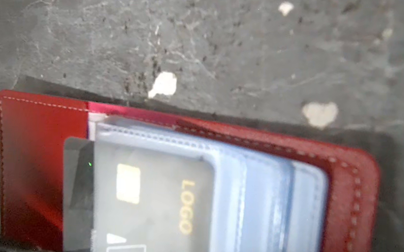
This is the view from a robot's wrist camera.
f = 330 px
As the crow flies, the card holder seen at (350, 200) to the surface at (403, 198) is 0.5 inches.
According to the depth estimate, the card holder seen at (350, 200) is 2.9 inches from the camera.
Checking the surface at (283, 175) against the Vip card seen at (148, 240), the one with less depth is the surface at (283, 175).
